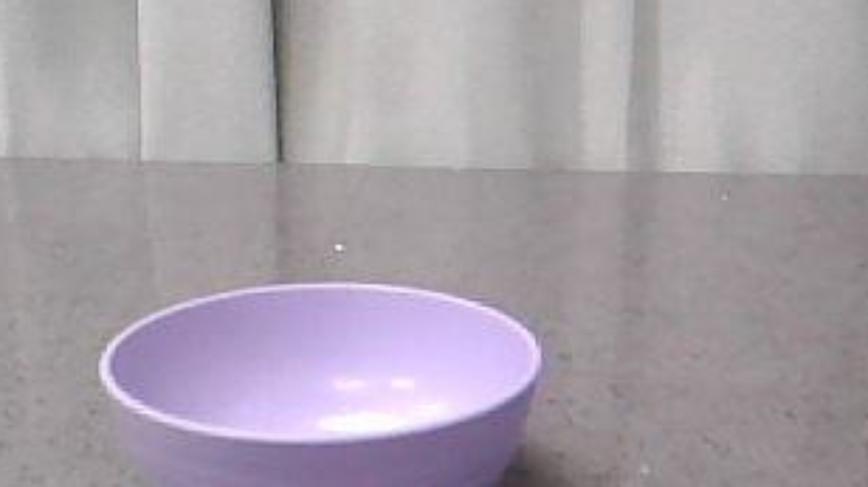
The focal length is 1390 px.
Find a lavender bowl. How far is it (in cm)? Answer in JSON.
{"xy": [288, 412], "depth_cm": 47.4}
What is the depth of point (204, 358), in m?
0.468
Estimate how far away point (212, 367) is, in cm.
47.0
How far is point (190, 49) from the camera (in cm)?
93.1
